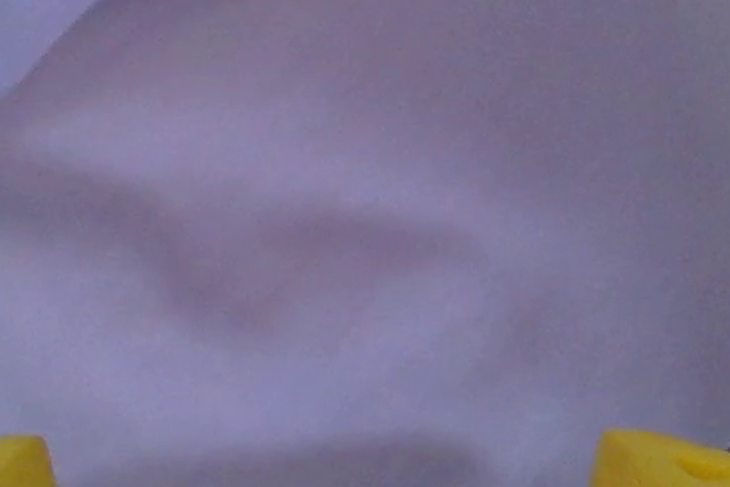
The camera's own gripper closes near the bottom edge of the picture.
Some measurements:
what's the forward distance to the t-shirt at [279, 198] from the fingertips along the gripper's pointing direction
A rough figure will do.
Answer: 153 mm
gripper has to go right for the t-shirt at [279, 198]? True or false?
Answer: false
